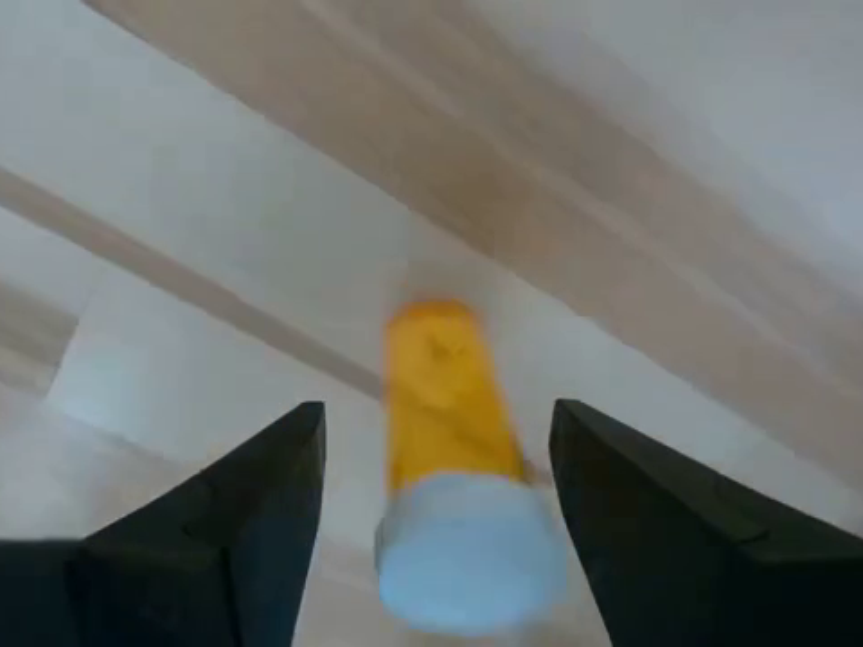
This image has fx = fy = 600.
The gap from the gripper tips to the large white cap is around 3 cm.
